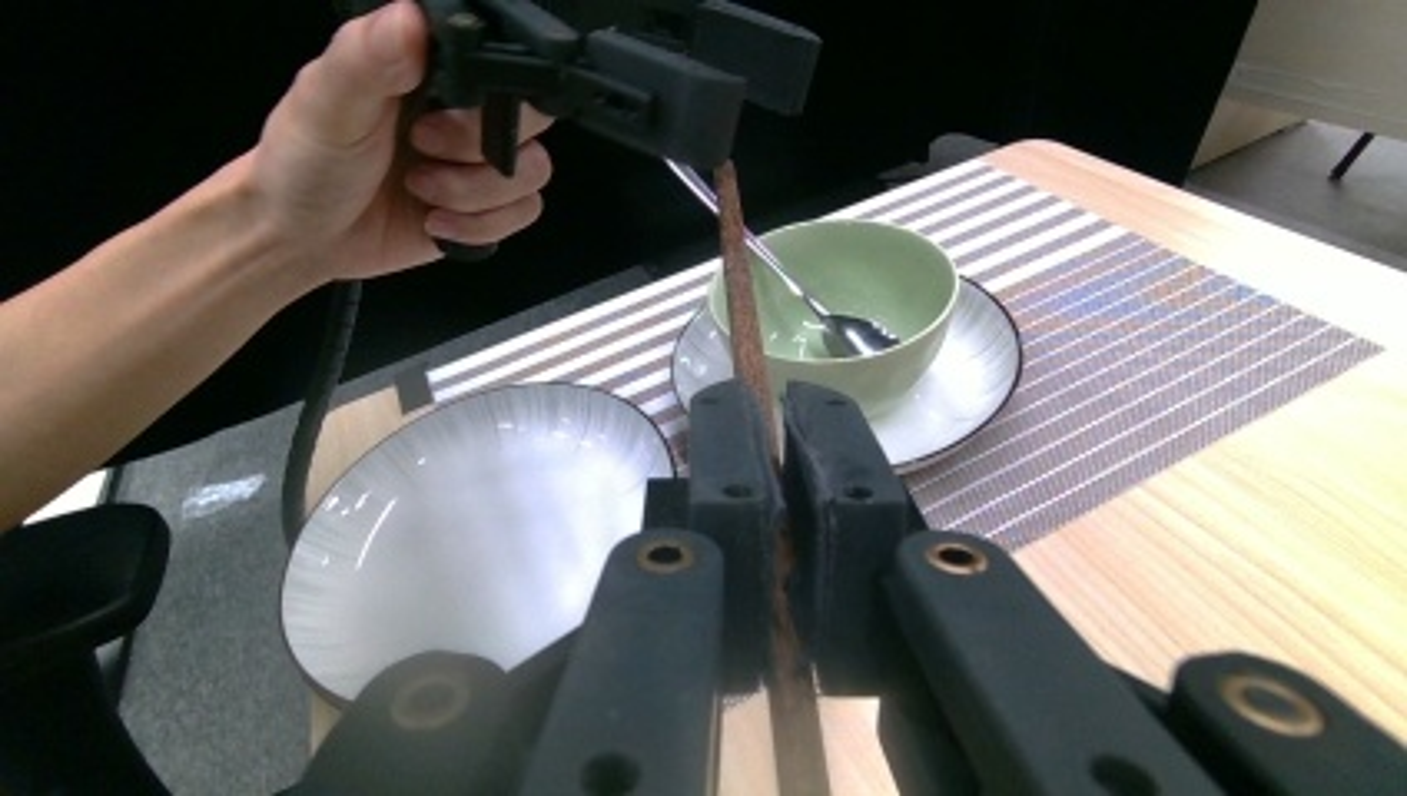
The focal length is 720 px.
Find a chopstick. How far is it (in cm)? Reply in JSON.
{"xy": [784, 691], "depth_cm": 7.9}
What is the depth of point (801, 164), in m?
1.56
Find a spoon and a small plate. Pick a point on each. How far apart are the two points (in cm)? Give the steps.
Spoon: pixel (851, 336), depth: about 37.9 cm
Small plate: pixel (462, 535), depth: about 35.0 cm
Offset across the image: about 21.8 cm
Depth offset = 37.9 - 35.0 = 2.9 cm
Distance = sqrt(offset across the image^2 + depth offset^2) = sqrt(21.8^2 + 2.9^2) = 22.0 cm
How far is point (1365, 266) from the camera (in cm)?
40.9
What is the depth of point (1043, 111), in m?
1.48
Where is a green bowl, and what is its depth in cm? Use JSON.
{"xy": [877, 273], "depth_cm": 39.8}
